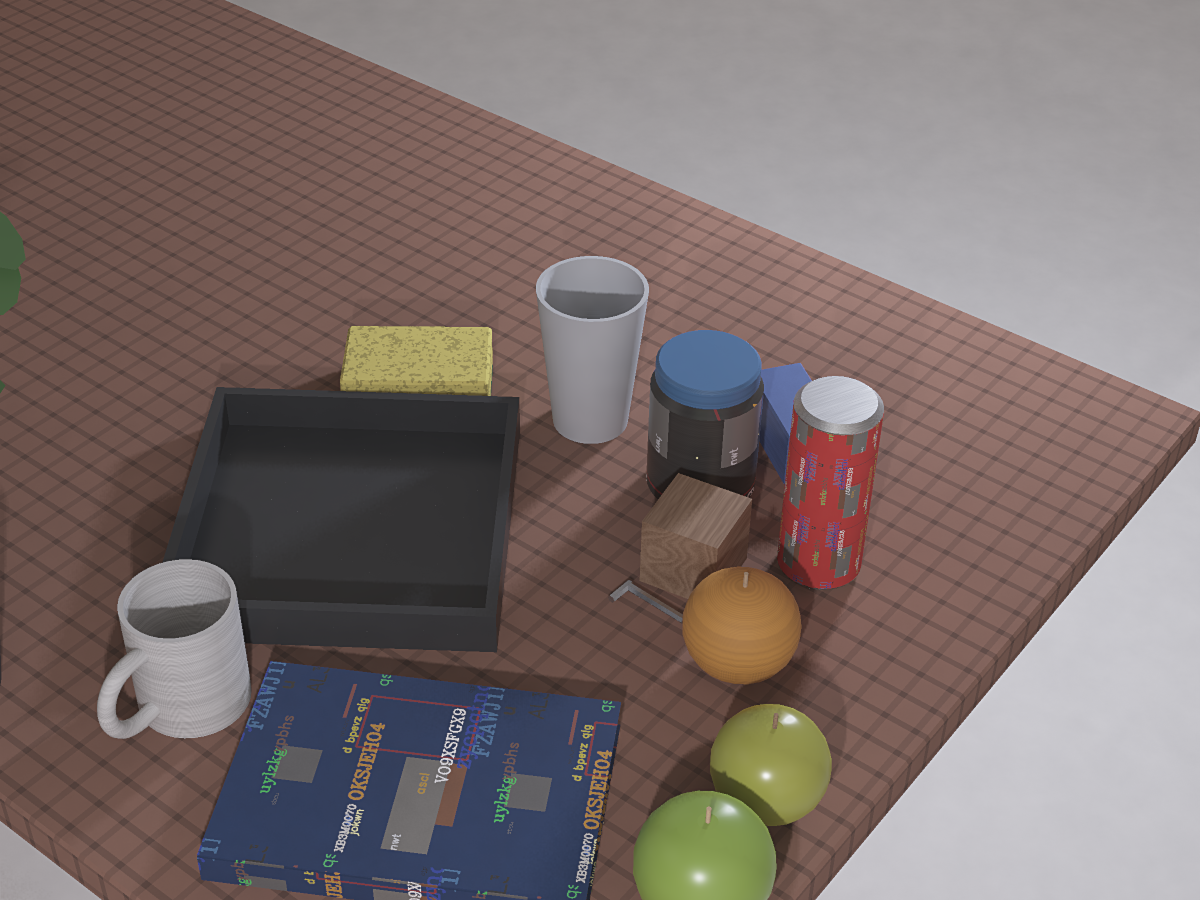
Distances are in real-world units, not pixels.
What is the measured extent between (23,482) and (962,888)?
0.999 m

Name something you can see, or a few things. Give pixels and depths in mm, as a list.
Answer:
- hex key [646,598]: 1139 mm
- block [693,535]: 1115 mm

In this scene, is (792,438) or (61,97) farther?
(61,97)

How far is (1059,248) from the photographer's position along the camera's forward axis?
8.567 feet

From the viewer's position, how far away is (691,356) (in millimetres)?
1161

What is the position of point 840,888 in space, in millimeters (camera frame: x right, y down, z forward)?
(231, 420, 1772)

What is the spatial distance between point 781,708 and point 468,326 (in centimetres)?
46.6

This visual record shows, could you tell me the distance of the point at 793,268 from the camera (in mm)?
1420

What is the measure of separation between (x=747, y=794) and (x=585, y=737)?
4.07 inches

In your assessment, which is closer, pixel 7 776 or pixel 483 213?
pixel 7 776

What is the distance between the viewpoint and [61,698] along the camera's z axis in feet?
3.526

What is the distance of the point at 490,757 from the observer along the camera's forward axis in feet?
3.346

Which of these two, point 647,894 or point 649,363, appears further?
point 649,363

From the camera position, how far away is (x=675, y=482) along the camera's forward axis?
3.777 ft

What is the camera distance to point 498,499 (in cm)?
116.7

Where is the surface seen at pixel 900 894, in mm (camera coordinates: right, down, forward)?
(287, 425, 1768)

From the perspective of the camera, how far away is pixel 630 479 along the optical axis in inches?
48.41

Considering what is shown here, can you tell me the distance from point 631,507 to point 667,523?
3.50 inches
